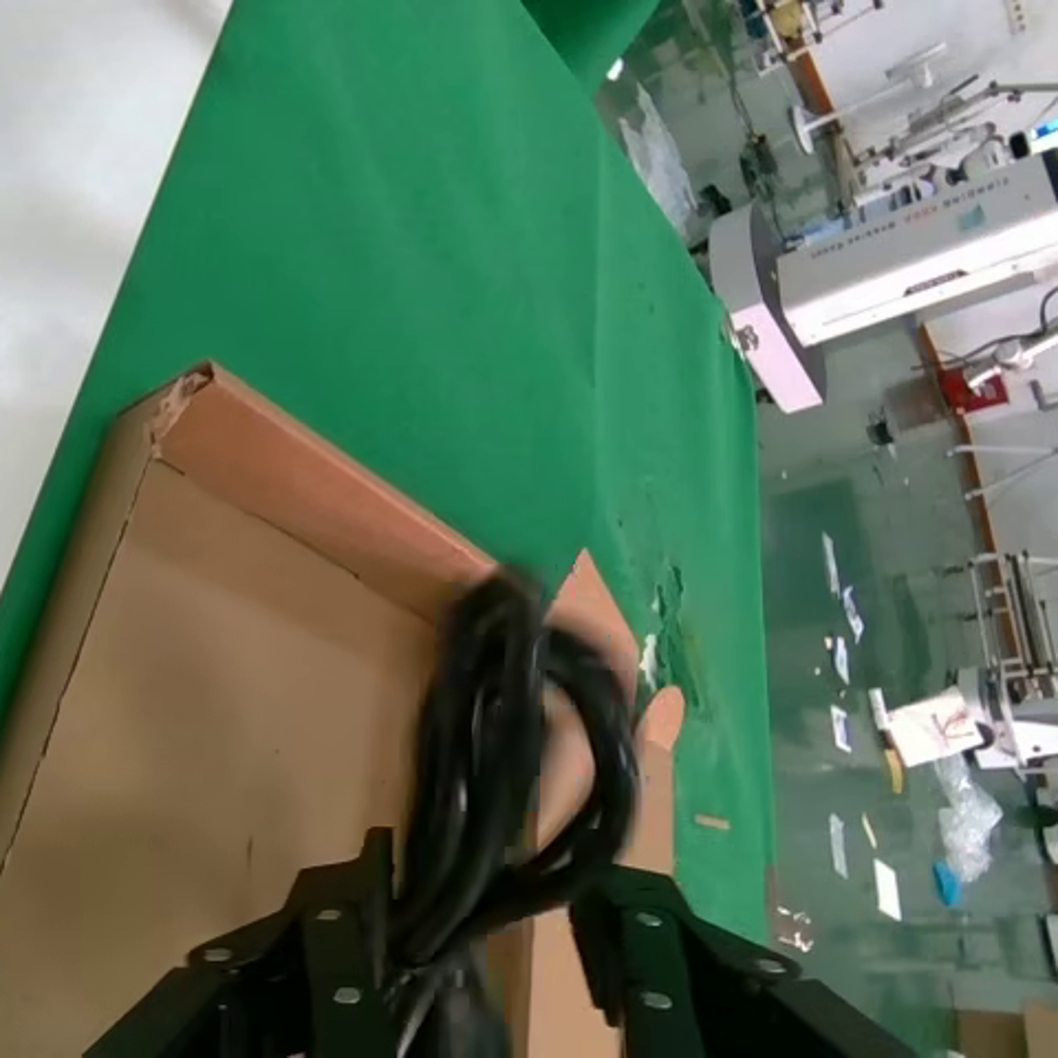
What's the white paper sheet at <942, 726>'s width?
Probably around 0.315m.

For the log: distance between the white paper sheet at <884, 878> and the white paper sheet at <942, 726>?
I'd say 0.673m.

